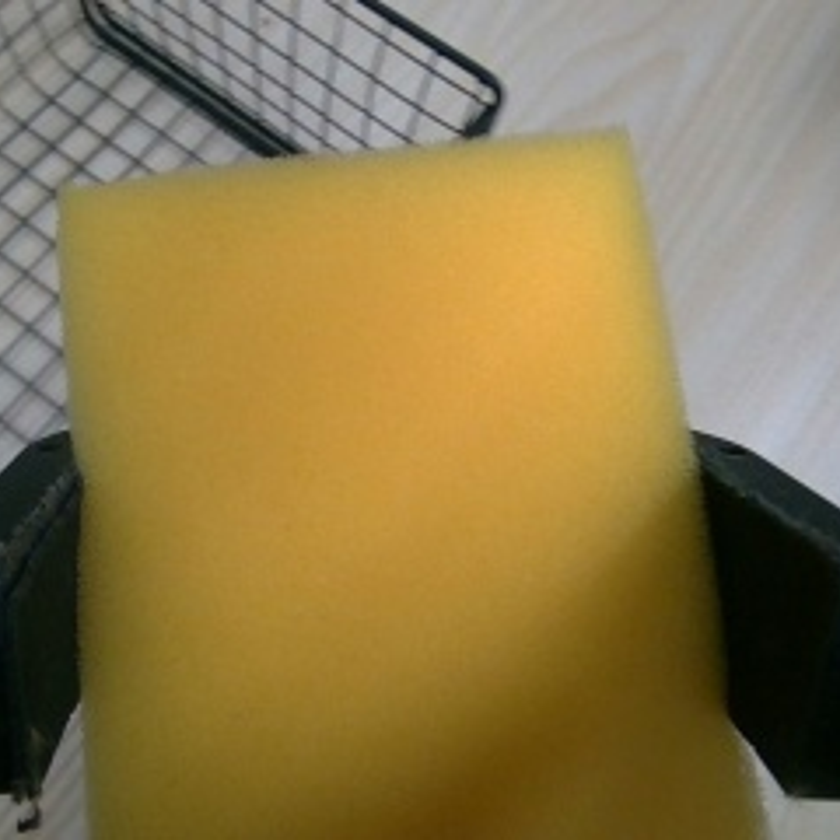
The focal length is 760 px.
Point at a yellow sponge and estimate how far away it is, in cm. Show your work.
Position in the image: (383, 509)
Edges: (85, 523), (697, 484)
Size in the image = √((697 - 85)² + (523 - 484)²) = 613 px
Actual size ≈ 6.8 cm
Distance from the camera = focal length × actual size / size in the image = 760 × 6.8 / 613 = 8.4 cm
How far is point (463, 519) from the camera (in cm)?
8.2
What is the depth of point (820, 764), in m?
0.070
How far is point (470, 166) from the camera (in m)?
0.089
